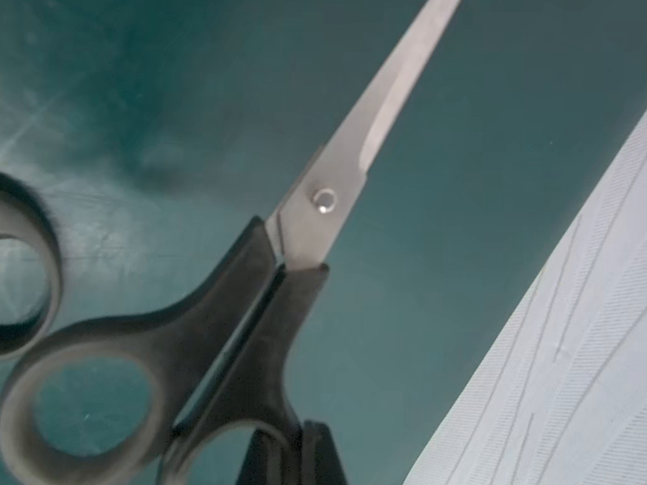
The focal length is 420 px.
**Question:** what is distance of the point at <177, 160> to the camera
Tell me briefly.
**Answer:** Somewhere near 0.125 m.

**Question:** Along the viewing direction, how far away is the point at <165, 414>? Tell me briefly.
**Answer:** Close to 0.082 m.

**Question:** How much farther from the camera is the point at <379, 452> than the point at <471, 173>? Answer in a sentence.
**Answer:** The point at <379, 452> is farther by 0.097 m.

